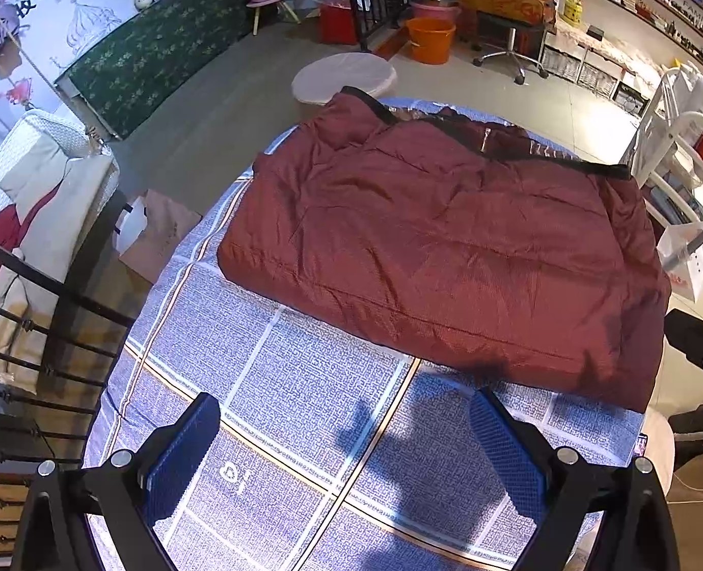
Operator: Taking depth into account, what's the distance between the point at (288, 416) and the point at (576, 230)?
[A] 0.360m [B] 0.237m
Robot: A
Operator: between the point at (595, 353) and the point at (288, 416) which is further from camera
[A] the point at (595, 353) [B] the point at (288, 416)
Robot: B
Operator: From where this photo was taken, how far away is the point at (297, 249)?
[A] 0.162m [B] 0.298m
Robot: B
